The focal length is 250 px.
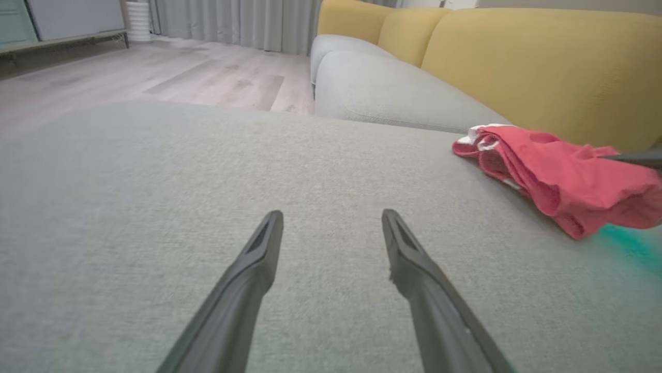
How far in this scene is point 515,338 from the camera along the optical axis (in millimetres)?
157

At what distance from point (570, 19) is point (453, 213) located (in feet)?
2.86

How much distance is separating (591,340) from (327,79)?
3.460 ft

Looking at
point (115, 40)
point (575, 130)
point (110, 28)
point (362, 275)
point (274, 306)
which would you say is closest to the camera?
point (274, 306)

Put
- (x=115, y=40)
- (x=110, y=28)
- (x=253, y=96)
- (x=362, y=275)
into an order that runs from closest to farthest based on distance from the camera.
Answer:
(x=362, y=275) → (x=253, y=96) → (x=110, y=28) → (x=115, y=40)

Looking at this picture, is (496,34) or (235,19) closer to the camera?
(496,34)

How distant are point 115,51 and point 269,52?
1610mm

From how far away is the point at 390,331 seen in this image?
15.0cm

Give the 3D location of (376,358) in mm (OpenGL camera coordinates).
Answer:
(26, -89, -138)

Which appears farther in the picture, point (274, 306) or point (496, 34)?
point (496, 34)

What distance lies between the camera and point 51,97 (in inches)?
46.79

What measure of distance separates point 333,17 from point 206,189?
2.87 meters

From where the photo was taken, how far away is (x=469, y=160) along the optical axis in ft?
1.10

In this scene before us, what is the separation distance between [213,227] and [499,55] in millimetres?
1132

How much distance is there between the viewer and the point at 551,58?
0.69m

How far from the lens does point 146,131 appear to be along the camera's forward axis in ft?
0.95

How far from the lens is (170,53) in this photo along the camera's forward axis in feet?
7.67

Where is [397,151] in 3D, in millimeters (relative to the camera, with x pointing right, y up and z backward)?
(87, 61, -328)

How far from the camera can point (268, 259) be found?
83 millimetres

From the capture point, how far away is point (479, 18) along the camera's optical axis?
1.06m

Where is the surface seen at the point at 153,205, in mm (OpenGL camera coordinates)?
(-137, -6, -193)

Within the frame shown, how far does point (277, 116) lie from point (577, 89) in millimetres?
763

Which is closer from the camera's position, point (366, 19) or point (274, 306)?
point (274, 306)
